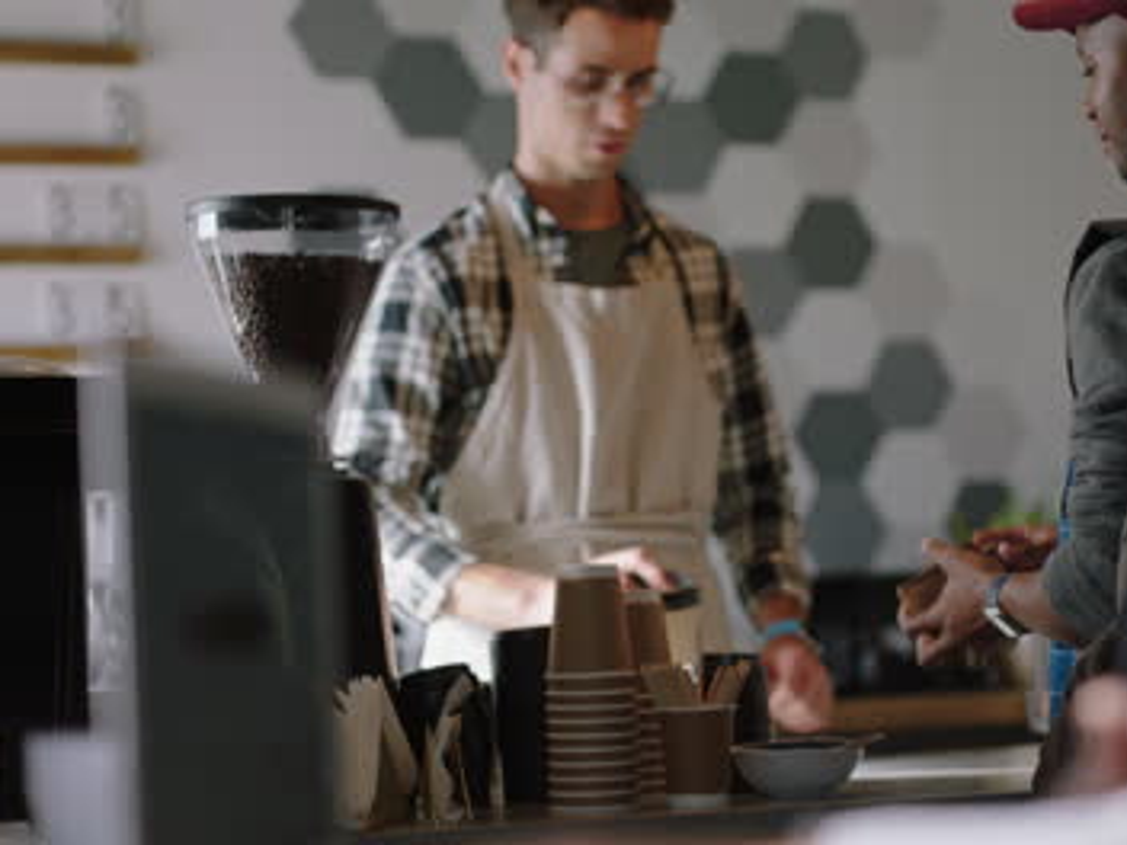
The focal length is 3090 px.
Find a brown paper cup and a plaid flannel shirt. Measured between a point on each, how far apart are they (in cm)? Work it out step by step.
Brown paper cup: at (699, 753), depth ≈ 278.1 cm
Plaid flannel shirt: at (462, 363), depth ≈ 414.0 cm
Gap in the image plane ≈ 50.8 cm
Depth gap = 414.0 − 278.1 = 135.9 cm
Distance = √(gap in the image plane² + depth gap²) = √(50.8² + 135.9²) = 145.1 cm
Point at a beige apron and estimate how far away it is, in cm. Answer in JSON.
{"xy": [587, 443], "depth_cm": 425.9}
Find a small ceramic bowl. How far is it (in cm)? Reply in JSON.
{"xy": [798, 766], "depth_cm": 277.1}
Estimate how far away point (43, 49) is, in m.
4.852
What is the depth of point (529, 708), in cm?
282.3
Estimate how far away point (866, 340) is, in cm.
539.5
